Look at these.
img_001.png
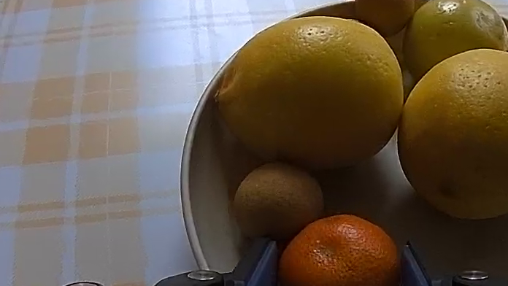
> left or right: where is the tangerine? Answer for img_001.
Right
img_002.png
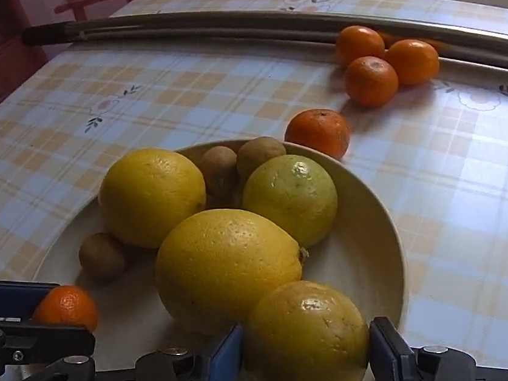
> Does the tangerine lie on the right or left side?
Right
